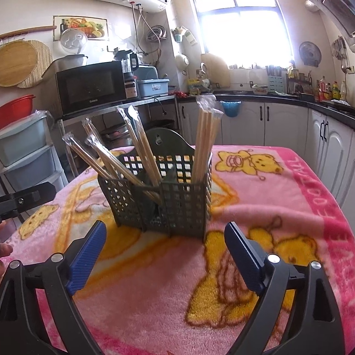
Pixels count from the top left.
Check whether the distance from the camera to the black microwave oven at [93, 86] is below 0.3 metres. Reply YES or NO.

NO

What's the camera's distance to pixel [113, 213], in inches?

11.5 inches

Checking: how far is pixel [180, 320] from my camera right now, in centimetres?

14.2 centimetres

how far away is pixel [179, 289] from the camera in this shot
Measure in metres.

0.182 metres

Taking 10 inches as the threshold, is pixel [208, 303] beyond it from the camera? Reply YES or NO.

NO

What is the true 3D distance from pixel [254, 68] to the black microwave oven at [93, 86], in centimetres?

172.4 centimetres

